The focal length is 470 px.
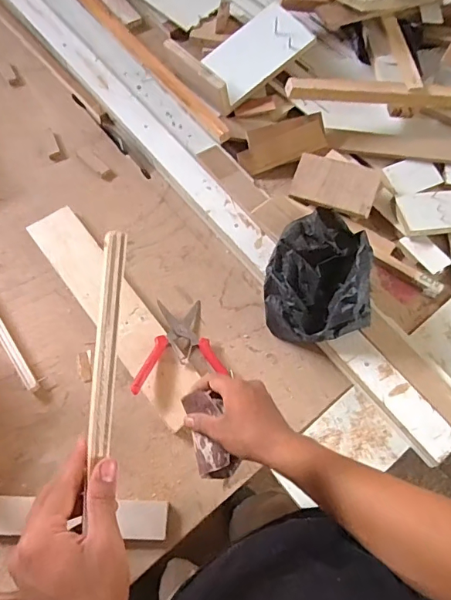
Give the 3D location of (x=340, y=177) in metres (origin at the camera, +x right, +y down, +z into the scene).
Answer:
(0.200, -0.213, 0.817)

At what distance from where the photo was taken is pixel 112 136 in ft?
2.881

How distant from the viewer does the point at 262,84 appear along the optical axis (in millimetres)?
896

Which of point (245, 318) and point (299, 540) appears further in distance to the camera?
point (245, 318)

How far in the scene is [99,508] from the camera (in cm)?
35.4

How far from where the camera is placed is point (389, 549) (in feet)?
1.365

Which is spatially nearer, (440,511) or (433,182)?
(440,511)

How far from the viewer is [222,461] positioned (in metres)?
0.560

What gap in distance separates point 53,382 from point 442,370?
59.0 centimetres

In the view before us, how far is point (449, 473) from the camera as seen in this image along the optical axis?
1.413m

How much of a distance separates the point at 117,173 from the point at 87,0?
1.359ft

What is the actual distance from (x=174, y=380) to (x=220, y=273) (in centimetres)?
20.2

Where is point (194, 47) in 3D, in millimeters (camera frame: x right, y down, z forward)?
(-62, -512, 950)

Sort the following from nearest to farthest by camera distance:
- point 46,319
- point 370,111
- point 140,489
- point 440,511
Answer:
point 440,511 → point 140,489 → point 46,319 → point 370,111

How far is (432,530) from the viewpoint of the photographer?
0.401 m

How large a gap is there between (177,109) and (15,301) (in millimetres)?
460

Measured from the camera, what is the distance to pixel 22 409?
26.91 inches

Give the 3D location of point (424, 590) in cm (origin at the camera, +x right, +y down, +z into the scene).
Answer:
(16.8, 24.5, 39.5)

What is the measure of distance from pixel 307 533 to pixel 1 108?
890 millimetres

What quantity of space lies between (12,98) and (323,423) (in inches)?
32.29

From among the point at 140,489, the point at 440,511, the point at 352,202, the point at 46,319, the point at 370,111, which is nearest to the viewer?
the point at 440,511

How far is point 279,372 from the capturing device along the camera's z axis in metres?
0.728

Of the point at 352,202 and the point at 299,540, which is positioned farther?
the point at 352,202
